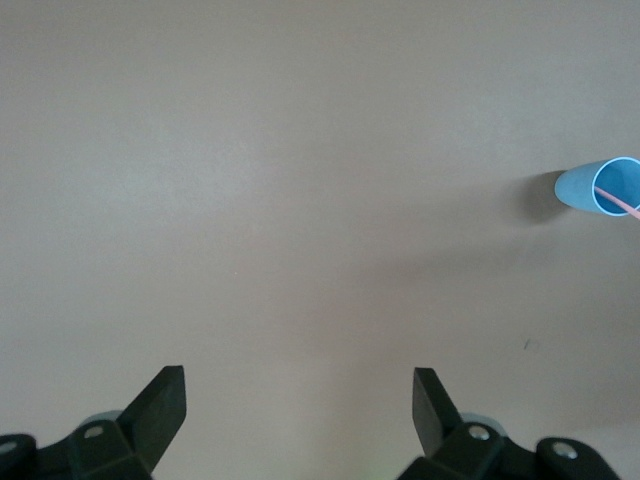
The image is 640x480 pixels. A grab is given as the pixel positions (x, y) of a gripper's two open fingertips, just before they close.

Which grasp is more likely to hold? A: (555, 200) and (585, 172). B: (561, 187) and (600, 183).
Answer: B

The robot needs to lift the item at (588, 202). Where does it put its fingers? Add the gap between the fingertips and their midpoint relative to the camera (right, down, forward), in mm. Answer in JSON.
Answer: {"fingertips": [[584, 217], [588, 156]], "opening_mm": 84, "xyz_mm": [363, -78, 529]}

